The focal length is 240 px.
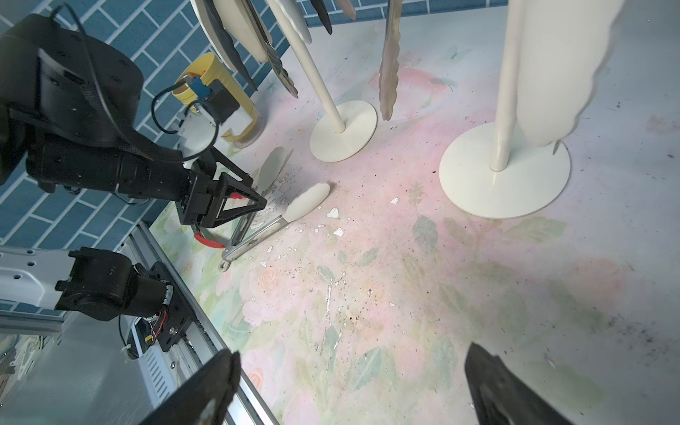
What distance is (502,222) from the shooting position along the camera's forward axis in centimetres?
28.3

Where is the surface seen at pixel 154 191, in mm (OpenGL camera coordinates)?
(-223, 32, -282)

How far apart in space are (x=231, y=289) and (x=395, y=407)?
1.000 ft

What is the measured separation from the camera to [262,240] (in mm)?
432

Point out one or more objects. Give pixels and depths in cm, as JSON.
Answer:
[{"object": "round rack bases", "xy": [343, 135], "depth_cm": 45.6}]

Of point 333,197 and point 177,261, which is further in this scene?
point 177,261

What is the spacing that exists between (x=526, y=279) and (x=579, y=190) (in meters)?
0.114

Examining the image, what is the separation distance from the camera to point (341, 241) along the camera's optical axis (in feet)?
1.191

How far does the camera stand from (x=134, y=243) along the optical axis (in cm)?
60.7

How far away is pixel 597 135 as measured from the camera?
11.05 inches

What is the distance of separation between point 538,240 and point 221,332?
45.1 centimetres

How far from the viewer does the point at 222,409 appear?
0.284 feet

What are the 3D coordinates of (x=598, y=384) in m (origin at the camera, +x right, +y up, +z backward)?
(0.215, -0.129, -0.200)

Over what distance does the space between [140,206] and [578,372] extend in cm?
87.9

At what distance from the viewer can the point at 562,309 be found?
0.229 meters

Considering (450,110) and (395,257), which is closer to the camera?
(395,257)

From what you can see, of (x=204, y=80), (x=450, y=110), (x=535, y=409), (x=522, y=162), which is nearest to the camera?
(x=535, y=409)

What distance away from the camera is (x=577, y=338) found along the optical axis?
0.217 metres
